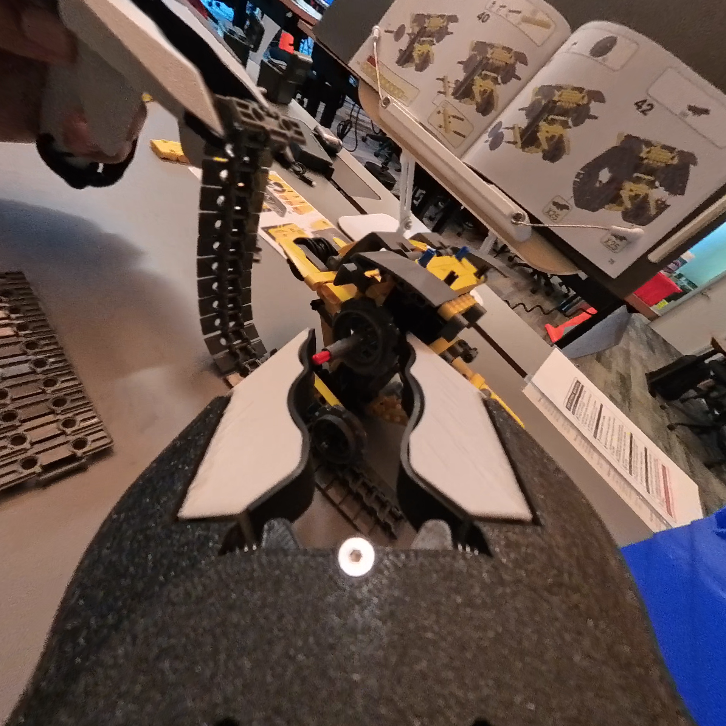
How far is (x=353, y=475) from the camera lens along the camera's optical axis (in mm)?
197

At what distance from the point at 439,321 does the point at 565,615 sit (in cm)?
10.4

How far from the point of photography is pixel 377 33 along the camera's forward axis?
328 millimetres

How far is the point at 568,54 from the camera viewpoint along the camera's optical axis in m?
0.253

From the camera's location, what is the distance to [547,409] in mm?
387

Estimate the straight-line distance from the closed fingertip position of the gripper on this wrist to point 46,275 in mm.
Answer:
196

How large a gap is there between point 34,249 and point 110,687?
0.253m

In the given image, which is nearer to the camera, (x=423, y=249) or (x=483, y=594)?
(x=483, y=594)

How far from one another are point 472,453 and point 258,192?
0.507ft

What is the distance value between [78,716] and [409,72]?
1.489 ft

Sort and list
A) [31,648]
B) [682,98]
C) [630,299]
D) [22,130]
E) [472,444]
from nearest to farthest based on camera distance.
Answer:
[472,444] → [31,648] → [22,130] → [682,98] → [630,299]

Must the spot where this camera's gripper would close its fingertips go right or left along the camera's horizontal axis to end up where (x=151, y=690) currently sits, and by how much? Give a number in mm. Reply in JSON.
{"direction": "left", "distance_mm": 27}

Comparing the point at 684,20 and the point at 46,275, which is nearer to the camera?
the point at 46,275

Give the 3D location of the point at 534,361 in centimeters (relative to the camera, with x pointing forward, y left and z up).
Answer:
(45.6, -25.6, 0.2)

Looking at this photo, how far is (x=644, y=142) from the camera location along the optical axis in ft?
0.782

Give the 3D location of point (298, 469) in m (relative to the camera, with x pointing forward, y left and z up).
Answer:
(0.071, 0.015, -0.025)

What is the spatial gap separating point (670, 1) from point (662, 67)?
0.055 metres

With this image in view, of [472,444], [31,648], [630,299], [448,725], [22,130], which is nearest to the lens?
[448,725]

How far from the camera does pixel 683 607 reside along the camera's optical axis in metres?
0.166

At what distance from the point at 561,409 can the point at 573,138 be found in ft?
0.987

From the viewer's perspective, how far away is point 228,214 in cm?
15.0

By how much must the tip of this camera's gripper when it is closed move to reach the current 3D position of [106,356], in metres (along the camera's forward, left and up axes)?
(0.019, 0.145, -0.011)

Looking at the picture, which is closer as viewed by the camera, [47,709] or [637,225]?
[47,709]

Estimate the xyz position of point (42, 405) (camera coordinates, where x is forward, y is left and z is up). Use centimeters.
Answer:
(14.0, 14.8, -1.9)

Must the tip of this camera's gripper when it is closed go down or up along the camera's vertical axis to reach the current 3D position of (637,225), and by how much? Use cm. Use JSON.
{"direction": "up", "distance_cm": 9.8}

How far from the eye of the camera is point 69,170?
0.192 meters

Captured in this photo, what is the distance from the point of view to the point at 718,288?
493.1 centimetres
